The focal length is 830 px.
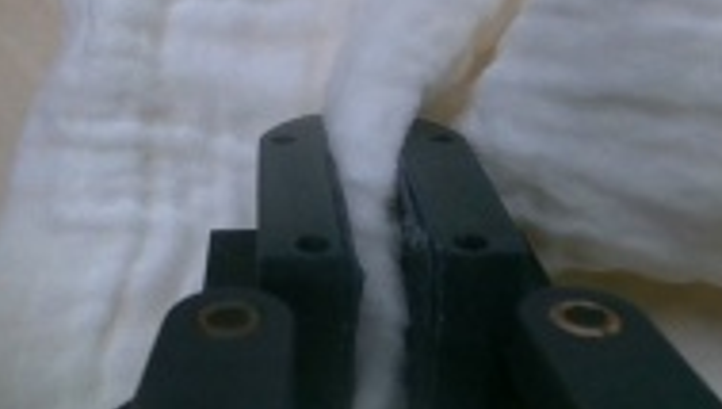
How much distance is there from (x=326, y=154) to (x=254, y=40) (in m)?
0.043

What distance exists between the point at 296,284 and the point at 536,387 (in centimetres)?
2.3

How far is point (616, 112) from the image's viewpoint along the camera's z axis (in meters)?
0.099

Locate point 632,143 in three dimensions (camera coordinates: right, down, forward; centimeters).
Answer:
(3.1, -0.7, 9.8)

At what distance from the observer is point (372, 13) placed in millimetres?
126

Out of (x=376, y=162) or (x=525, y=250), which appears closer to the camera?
(x=525, y=250)

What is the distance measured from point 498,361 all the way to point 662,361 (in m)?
0.017

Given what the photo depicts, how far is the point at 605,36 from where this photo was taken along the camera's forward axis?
0.103 meters

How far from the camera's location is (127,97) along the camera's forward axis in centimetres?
12.1

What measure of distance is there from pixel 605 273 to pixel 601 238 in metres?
0.010

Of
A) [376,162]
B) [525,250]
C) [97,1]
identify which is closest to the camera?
[525,250]

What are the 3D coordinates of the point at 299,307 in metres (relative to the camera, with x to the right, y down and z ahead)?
(-0.006, 0.010, 0.079)

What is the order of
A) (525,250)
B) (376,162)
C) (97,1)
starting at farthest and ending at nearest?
(97,1) > (376,162) > (525,250)

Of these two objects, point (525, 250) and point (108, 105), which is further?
point (108, 105)

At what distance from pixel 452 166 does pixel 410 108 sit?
1.9cm

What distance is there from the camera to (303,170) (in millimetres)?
92

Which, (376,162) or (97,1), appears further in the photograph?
(97,1)

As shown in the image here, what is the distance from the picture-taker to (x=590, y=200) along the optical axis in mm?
98

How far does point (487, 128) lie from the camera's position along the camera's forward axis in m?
0.105

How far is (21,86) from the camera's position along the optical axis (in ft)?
0.407

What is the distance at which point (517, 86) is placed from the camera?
0.349ft

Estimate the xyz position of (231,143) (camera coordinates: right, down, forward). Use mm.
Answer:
(-19, -9, 119)
